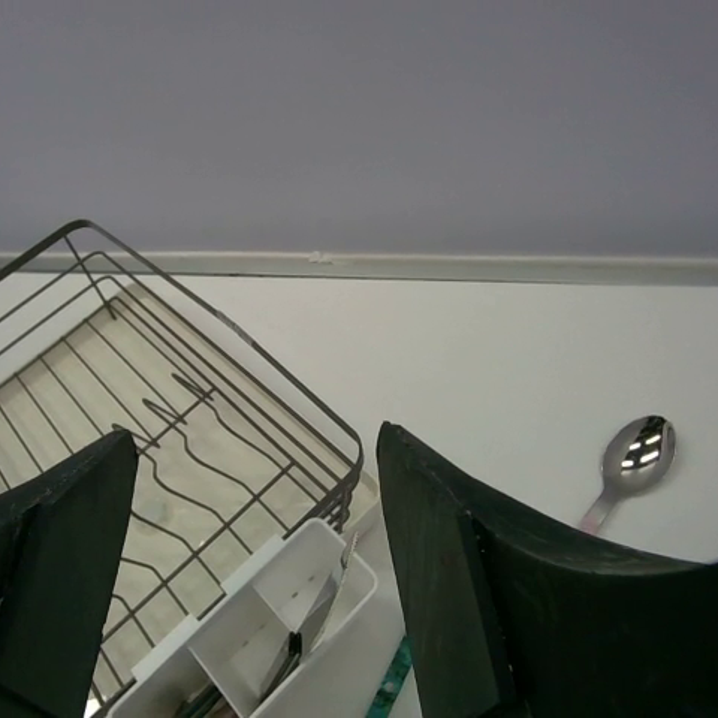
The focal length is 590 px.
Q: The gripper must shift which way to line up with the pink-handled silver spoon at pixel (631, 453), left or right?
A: right
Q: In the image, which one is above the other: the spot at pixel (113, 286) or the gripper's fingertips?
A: The spot at pixel (113, 286).
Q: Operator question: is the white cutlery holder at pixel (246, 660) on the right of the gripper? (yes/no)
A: No.
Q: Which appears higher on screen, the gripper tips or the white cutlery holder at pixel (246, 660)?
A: The gripper tips.
